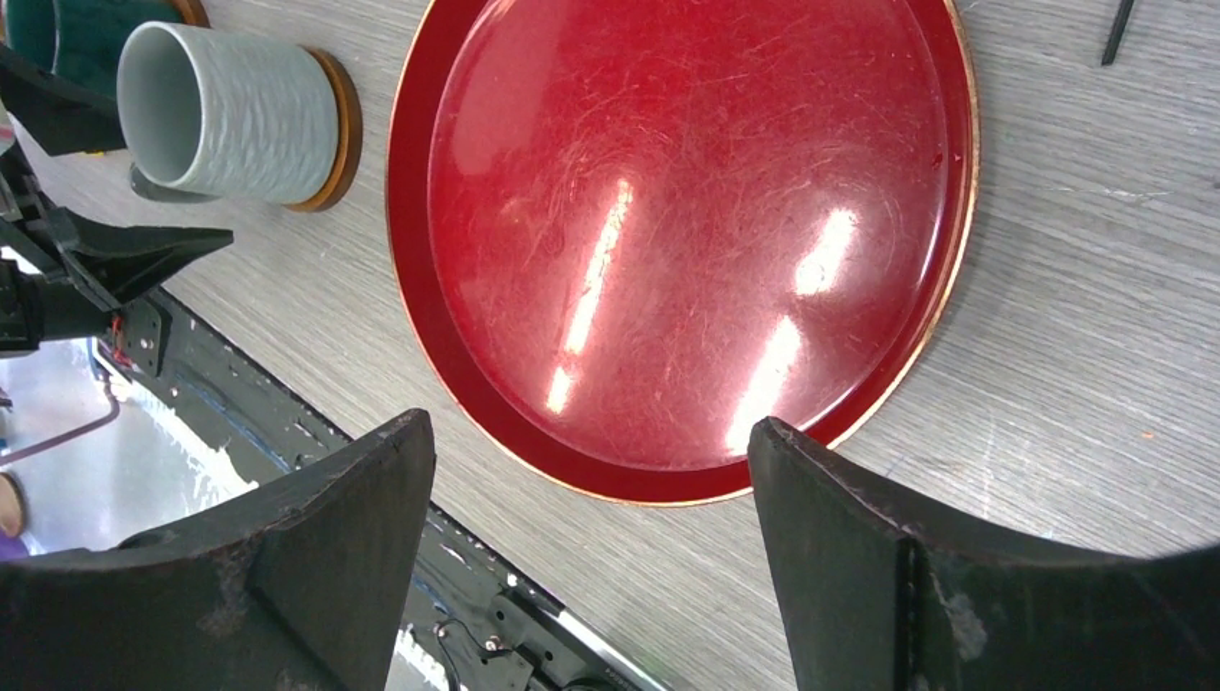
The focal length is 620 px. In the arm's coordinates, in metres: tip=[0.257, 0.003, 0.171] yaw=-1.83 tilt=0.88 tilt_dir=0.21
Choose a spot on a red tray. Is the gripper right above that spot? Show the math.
Red tray: at (684, 173)
Going straight down, the gripper lands at: (761, 355)
Error right in the picture ~ -0.038 m
Error up in the picture ~ 0.086 m
Picture right, in the arm's axes = (cos(yaw), sin(yaw)) = (cos(-1.83), sin(-1.83)) = (-0.256, -0.967)
Picture up, in the arm's axes = (-sin(yaw), cos(yaw)) = (0.967, -0.256)
Move = error right * picture right + error up * picture up = -0.038 * (-0.256, -0.967) + 0.086 * (0.967, -0.256) = (0.093, 0.015) m
Goal = tip + move = (0.257, 0.003) + (0.093, 0.015) = (0.350, 0.018) m
Distance to move = sqrt(0.093**2 + 0.015**2) = 0.094 m
Lined up (within 0.02 m)? 0.094 >= 0.02, so no
